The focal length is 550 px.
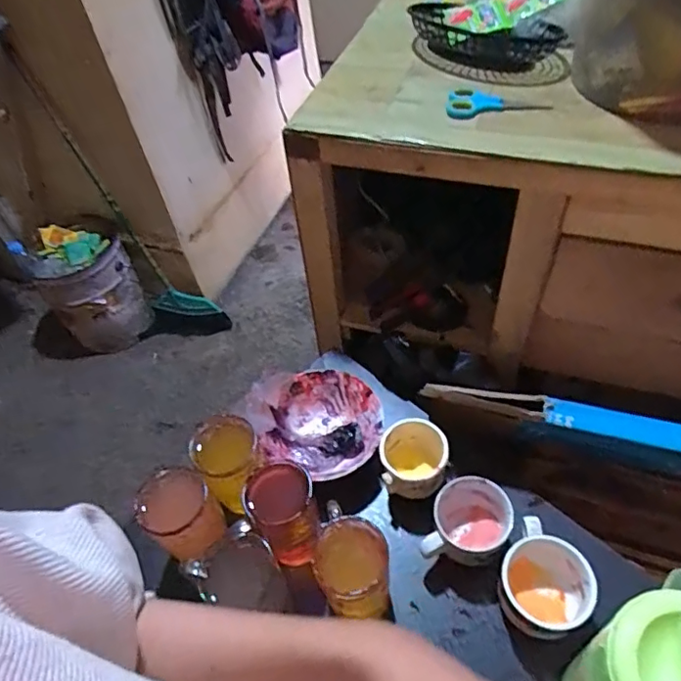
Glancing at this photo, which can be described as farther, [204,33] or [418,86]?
[204,33]

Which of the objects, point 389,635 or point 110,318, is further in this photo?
point 110,318

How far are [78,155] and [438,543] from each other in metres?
1.670

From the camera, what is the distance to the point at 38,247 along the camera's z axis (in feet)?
5.735

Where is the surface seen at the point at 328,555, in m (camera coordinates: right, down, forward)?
(-0.012, 0.211, 0.537)

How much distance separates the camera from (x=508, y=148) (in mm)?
590

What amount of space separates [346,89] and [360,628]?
62.5cm

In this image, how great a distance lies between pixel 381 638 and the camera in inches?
11.67

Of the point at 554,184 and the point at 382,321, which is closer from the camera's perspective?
the point at 554,184

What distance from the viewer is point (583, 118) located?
617 millimetres

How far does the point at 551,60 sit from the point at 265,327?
50.09 inches

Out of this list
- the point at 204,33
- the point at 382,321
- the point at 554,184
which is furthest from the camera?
the point at 204,33

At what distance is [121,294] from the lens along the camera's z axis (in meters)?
1.700

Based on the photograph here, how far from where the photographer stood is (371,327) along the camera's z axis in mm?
885

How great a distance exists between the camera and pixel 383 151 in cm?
64.7

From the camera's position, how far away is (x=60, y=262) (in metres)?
1.703

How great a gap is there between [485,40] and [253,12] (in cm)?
116.9

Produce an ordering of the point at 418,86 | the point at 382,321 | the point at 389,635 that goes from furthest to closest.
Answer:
the point at 382,321 > the point at 418,86 > the point at 389,635

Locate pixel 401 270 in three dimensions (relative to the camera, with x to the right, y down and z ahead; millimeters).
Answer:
(100, -114, 895)

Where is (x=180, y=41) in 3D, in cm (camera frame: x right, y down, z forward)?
(-48.9, -91.3, 167.3)

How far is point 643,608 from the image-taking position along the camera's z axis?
15.65 inches

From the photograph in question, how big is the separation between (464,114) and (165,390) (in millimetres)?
1463

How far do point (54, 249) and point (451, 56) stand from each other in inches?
56.71
